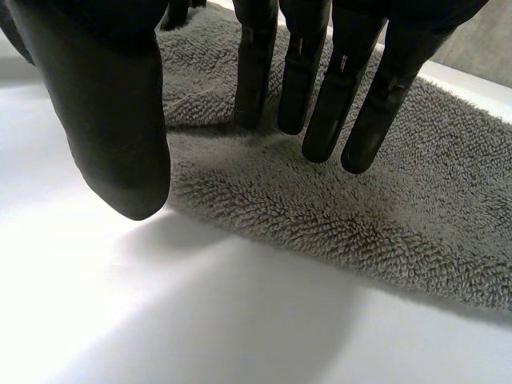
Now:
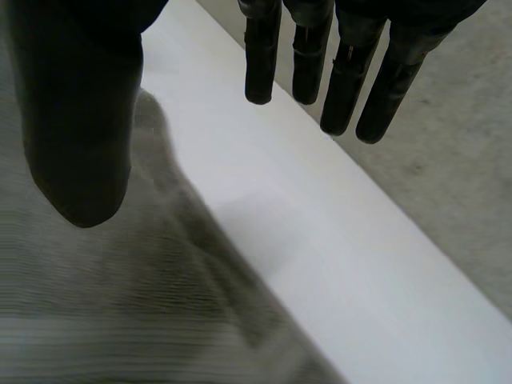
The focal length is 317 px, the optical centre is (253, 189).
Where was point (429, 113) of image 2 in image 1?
out of view
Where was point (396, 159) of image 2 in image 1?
out of view
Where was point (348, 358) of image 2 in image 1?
out of view
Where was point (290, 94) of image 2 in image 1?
hidden
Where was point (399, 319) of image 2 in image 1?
out of view
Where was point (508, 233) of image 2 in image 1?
out of view
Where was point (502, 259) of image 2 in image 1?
out of view
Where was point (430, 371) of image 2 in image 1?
out of view
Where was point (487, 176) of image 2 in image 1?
out of view
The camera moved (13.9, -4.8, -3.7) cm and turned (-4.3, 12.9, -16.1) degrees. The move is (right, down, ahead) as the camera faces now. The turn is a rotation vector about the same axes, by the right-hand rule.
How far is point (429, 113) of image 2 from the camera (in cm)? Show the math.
Same point in image 1: out of view, so can't triangulate
Estimated depth: about 55.5 cm
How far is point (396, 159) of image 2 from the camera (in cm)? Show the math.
Same point in image 1: out of view, so can't triangulate
Estimated depth: about 60.6 cm
